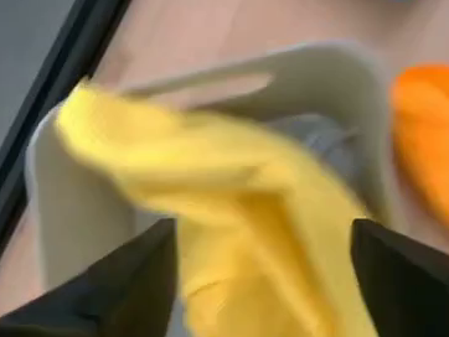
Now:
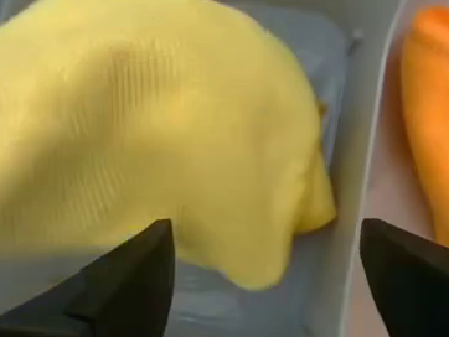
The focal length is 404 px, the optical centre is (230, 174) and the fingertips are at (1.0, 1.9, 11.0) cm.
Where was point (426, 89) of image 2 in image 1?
[430, 160]
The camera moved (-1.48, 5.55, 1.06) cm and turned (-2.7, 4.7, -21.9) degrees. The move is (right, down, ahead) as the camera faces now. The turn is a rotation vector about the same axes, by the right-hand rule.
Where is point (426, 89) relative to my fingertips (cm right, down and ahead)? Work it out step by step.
Same point in image 1: (430, 160)
Lens distortion: small
Without the rotation = (430, 160) rotated by (2.7, -4.7, 21.9) degrees = (385, 209)
Parallax in y = 209 − 89 = 120 px
Pixels from centre = 209 − 174 = 35 px
Depth = (focal length × move down − pixels from centre × move ahead) ÷ parallax = (404 × 5.55 − 35 × 1.06) ÷ 120 = (2242.2 − 37.1) ÷ 120 = 2205.1 ÷ 120 = 18.4 cm
Right of the camera = (x − centre x) × depth ÷ focal length = (426 − 230) × 18.4 ÷ 404 = 8.9 cm
Down from the camera = (y − centre y) × depth ÷ focal length = (89 − 174) × 18.4 ÷ 404 = -3.9 cm
From the fingertips = (right, down, depth) − fingertips = (8.9, -3.9, 18.4) − (1.0, 1.9, 11.0) = (7.9, -5.8, 7.4) cm
Is that point where the fingertips would close? no
